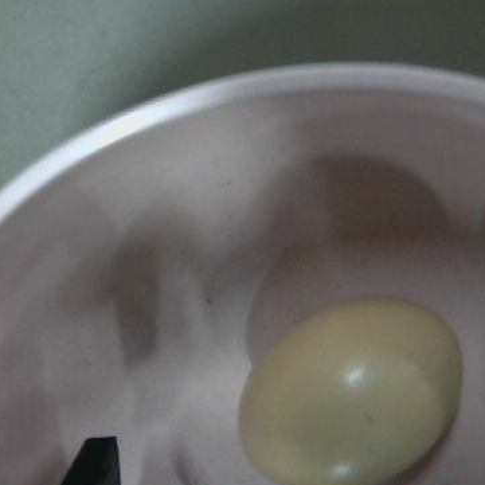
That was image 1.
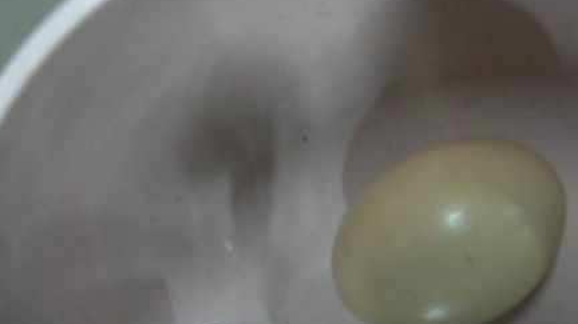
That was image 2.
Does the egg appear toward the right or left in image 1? Right
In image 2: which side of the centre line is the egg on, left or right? Right
